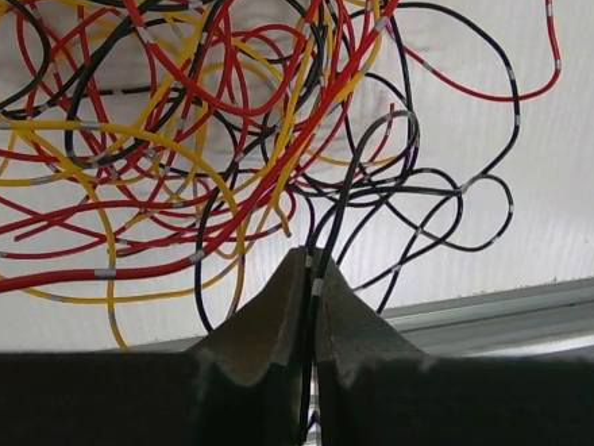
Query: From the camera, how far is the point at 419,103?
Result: 0.181 metres
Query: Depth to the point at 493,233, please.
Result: 0.223 metres
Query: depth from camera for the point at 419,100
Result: 0.180 metres
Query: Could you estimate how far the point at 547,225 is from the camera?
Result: 0.226 metres
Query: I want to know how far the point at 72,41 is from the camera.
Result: 0.148 metres
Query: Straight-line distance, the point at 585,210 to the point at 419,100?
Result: 0.101 metres
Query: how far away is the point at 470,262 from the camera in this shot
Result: 0.230 metres
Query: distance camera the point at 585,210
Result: 0.226 metres
